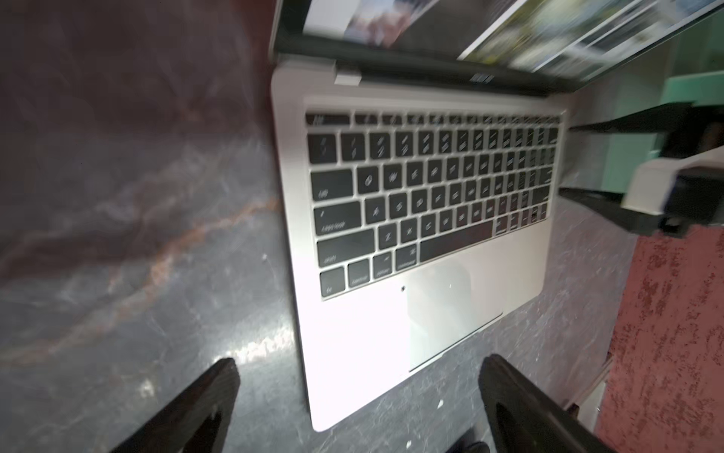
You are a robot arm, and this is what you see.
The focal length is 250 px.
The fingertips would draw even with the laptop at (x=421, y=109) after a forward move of 12.2 centimeters.
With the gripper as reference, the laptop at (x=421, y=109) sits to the right.
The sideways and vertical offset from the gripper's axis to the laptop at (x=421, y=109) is 4.1 centimeters to the right and 7.6 centimeters up.
